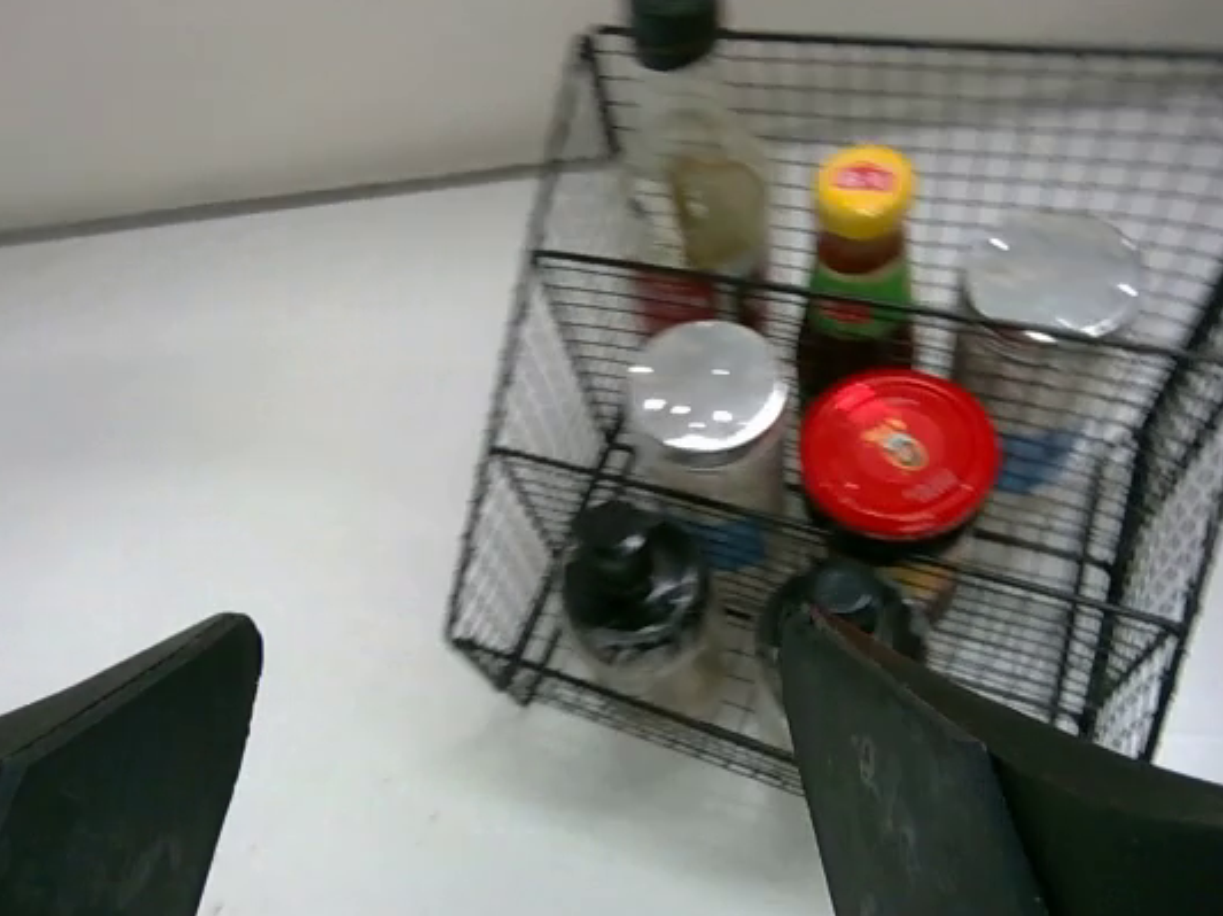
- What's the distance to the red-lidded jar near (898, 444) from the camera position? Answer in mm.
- 315 mm
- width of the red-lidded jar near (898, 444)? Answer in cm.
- 6.2 cm
